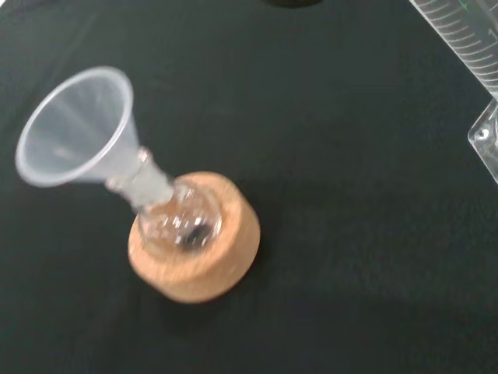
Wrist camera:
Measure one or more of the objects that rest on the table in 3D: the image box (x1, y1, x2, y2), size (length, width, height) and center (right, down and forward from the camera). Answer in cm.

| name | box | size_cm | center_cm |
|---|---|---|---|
| round wooden base | [128, 172, 260, 303] | [7.5, 5.9, 3.8] | [-3.0, 3.5, 29.1] |

